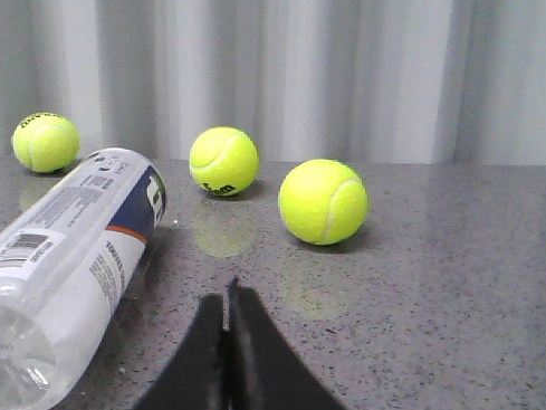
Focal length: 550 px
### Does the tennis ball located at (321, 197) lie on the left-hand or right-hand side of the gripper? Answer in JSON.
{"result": "right"}

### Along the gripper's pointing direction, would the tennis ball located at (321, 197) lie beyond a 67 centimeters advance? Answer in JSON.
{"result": false}

